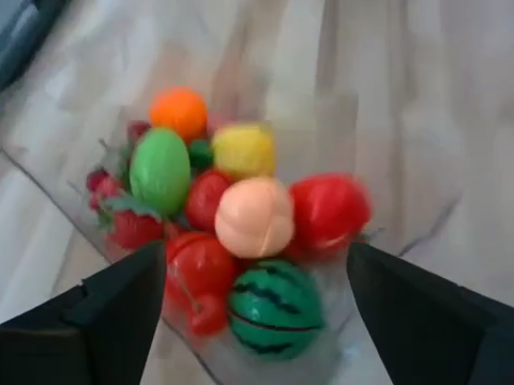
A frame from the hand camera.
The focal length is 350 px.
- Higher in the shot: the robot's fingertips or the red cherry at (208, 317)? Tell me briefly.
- In the shot, the robot's fingertips appear higher than the red cherry at (208, 317).
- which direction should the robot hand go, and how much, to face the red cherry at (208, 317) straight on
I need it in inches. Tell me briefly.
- Shift 0.9 inches to the left and 3.4 inches down.
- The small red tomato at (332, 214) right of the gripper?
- Yes
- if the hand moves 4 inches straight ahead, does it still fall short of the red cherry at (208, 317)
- No
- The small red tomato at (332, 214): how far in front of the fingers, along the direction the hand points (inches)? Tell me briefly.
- Roughly 4.5 inches ahead of the tips.
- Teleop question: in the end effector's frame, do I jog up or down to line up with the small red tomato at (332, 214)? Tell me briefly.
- The gripper should go down.
